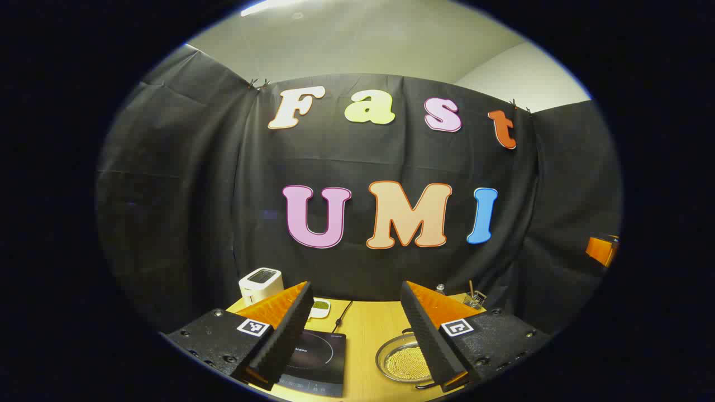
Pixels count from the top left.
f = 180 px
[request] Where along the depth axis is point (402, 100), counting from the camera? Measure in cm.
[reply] 70.3 cm
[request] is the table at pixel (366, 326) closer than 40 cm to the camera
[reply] No
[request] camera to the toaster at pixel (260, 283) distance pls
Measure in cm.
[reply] 55.9 cm
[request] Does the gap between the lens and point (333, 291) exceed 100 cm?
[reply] No
